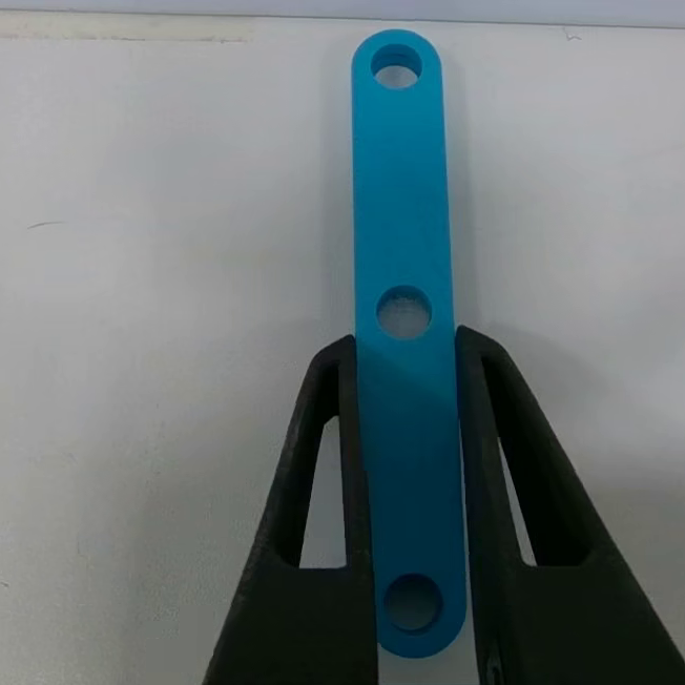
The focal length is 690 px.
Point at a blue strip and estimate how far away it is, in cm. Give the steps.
Position in the image: (403, 209)
Endpoints: (357, 346), (454, 341)
Size in the image = √((454 - 357)² + (346 - 341)²) = 97 px
Real size ≈ 1.8 cm
Depth = focal length × real size / size in the image = 690 × 1.8 / 97 = 12.8 cm
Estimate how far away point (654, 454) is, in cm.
13.1
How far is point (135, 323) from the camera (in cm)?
13.6
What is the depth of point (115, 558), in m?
0.13
